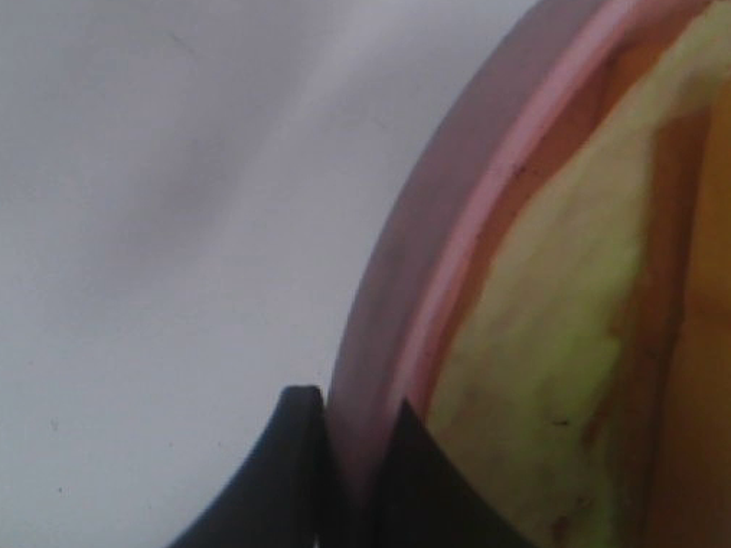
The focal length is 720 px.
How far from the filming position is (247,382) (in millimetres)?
271

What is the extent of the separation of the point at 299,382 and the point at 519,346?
6.21 inches

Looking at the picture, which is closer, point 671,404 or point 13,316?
point 671,404

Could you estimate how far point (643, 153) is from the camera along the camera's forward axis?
0.437 ft

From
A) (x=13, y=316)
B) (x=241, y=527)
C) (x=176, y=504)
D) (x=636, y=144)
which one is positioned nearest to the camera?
(x=241, y=527)

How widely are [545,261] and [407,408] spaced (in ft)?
0.162

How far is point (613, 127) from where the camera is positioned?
130mm

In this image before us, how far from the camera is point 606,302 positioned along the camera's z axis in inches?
5.58

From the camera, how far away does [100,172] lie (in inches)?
8.85

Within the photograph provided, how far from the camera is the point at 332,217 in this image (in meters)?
0.276

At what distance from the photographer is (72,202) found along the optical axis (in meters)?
0.222

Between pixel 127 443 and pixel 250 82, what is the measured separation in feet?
0.433

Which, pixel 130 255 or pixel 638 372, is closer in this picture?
pixel 638 372

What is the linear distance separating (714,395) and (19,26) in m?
0.199

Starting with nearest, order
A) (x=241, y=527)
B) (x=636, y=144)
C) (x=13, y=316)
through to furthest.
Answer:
(x=241, y=527), (x=636, y=144), (x=13, y=316)

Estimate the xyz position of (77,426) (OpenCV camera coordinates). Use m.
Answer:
(-0.096, 0.051, 0.239)

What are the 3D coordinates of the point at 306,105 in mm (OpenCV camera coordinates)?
(-22, -61, 260)

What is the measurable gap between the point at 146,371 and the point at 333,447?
16.4 cm

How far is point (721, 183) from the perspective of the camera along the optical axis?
0.128m

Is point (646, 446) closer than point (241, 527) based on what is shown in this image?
No

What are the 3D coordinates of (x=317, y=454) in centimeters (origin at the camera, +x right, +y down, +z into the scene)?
(-0.6, 2.4, 9.7)

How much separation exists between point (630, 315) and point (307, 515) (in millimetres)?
86

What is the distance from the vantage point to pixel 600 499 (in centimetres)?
15.3
